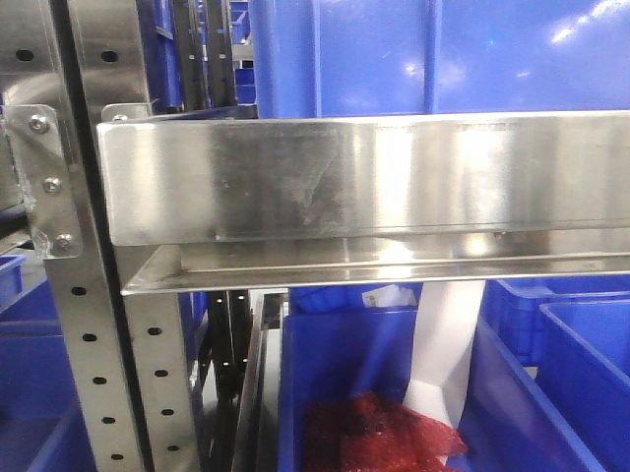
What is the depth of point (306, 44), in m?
0.271
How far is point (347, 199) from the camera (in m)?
0.279
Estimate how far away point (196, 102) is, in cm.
104.7
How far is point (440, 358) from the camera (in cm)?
88.4
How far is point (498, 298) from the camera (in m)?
1.101
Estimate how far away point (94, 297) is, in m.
0.435
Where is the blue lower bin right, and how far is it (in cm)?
(550, 384), 91.1 cm
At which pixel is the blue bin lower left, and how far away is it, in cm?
(38, 390), 89.4 cm
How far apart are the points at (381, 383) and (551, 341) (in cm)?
32.4
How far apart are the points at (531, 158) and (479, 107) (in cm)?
4.2
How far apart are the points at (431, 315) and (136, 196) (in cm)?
70.5
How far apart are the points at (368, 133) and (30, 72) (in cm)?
26.5
